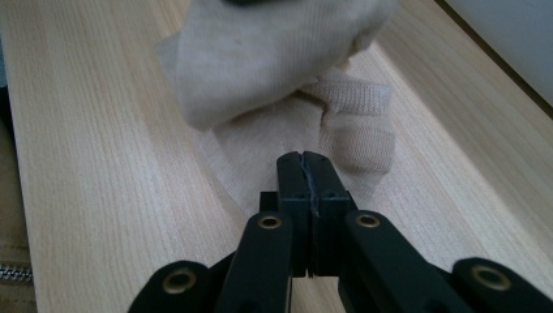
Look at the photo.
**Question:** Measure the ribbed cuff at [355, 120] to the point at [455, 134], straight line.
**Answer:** 5.2 cm.

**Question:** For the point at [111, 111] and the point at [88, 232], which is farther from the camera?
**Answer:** The point at [111, 111].

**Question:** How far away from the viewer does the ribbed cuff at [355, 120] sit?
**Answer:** 10.8 cm.

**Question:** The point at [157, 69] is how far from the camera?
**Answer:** 14.1 cm.

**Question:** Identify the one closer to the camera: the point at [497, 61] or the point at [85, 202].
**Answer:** The point at [85, 202].

